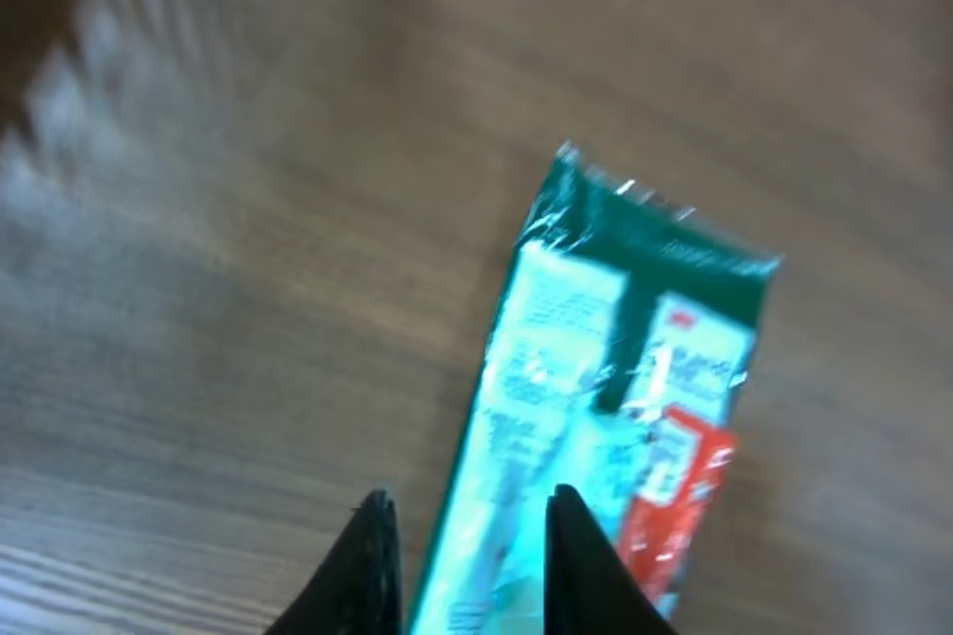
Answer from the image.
Relative to the jaws, the side-to-side position of the green packet is 62 millimetres right.
The green packet is at a depth of 265 millimetres.
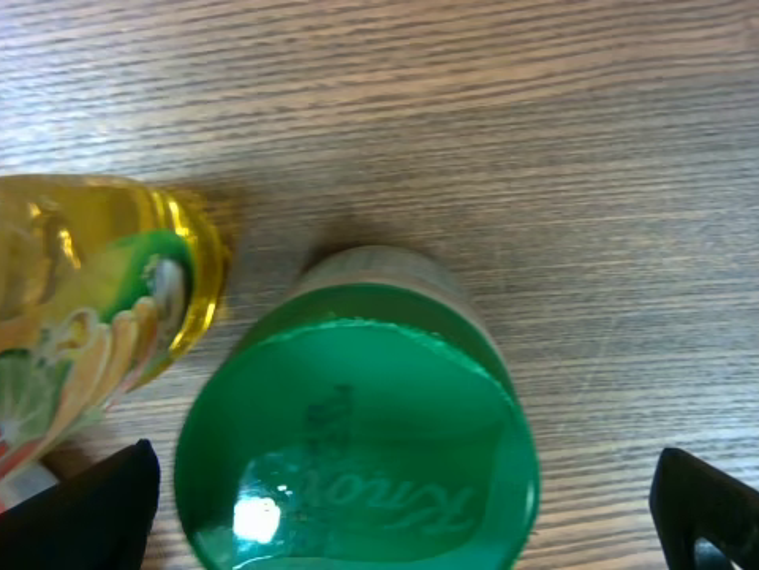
Relative to the jaws, the side-to-side position of the yellow bottle is 61 millimetres left.
The yellow bottle is at a depth of 93 millimetres.
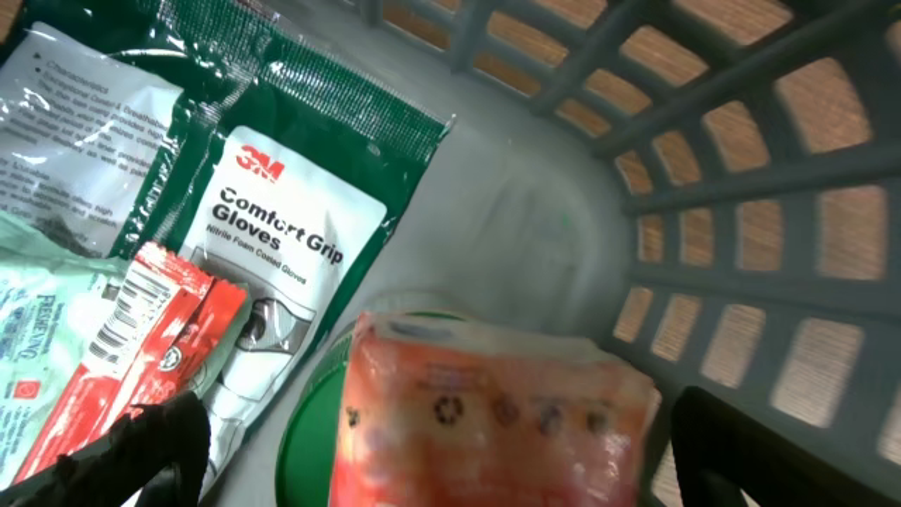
Relative to the jaws, the side-to-side position of the green packet at pixel (58, 286) is 118 millimetres left.
The green packet at pixel (58, 286) is at a depth of 136 millimetres.
